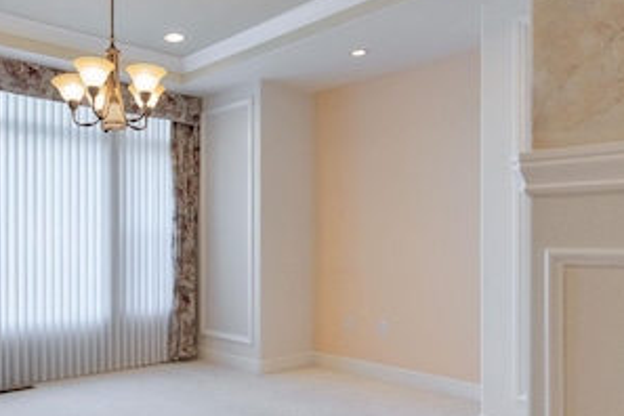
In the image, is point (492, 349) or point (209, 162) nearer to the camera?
point (492, 349)

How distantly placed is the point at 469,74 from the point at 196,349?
128 inches

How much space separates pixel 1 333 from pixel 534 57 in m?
4.06

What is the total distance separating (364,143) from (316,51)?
1075mm

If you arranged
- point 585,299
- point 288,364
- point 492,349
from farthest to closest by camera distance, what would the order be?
point 288,364, point 492,349, point 585,299

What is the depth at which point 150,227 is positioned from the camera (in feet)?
16.8

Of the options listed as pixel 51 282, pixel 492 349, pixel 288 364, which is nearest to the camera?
pixel 492 349

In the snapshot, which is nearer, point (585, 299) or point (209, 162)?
point (585, 299)

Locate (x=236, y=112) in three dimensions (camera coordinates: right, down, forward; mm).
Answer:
(-701, -826, 5296)

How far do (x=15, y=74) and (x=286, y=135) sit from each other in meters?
2.30

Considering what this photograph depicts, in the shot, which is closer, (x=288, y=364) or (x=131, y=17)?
(x=131, y=17)

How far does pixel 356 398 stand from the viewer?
423 centimetres

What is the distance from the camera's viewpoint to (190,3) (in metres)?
3.92

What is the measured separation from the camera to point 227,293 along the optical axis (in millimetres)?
5248

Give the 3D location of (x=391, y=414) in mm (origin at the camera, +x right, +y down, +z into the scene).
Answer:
(501, 1356, 3838)

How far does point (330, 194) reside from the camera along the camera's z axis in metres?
5.50

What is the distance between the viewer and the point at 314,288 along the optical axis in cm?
551

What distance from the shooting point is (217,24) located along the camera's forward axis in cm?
435

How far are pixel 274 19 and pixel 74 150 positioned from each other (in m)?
1.85

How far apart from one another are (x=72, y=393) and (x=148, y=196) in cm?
191

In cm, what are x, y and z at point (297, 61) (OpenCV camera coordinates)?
(-15, -108, 467)

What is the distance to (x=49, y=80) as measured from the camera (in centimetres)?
434

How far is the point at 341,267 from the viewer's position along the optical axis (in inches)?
211
